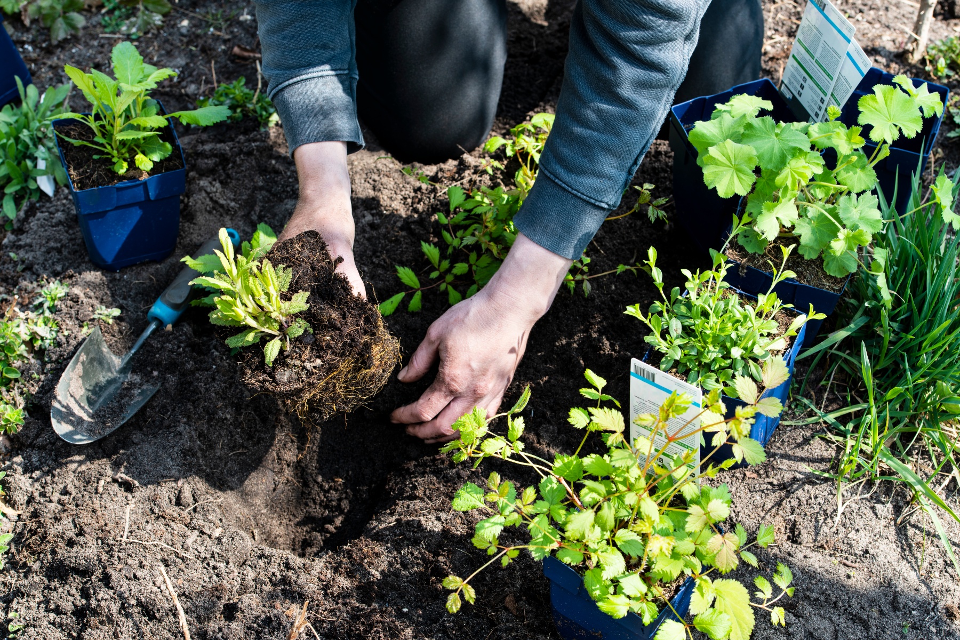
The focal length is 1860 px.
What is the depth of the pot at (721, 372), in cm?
168.7
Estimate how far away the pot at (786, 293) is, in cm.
176.4
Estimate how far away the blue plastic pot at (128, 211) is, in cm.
188.7
